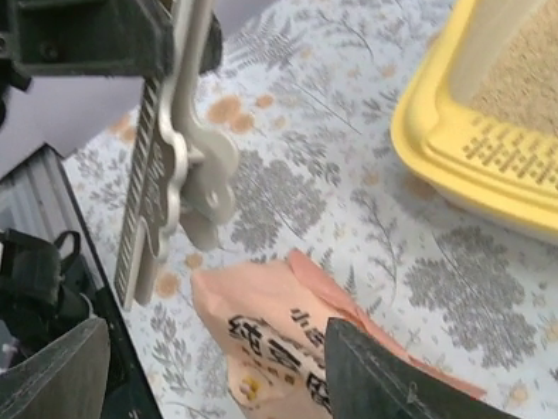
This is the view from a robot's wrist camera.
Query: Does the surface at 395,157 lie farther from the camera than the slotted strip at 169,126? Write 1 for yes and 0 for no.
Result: 1
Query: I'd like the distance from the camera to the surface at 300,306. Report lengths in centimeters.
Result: 39.4 centimeters
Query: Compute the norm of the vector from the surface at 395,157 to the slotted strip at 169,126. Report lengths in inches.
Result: 17.4 inches
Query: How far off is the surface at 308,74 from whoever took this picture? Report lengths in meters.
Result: 0.693 meters
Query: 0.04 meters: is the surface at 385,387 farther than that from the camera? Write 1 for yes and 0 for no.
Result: 1
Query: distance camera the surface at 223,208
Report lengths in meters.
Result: 0.174 meters
